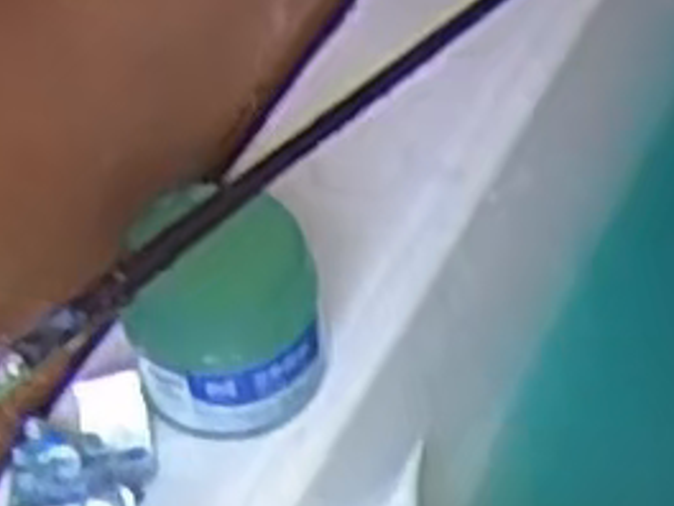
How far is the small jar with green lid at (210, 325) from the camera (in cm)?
49.5
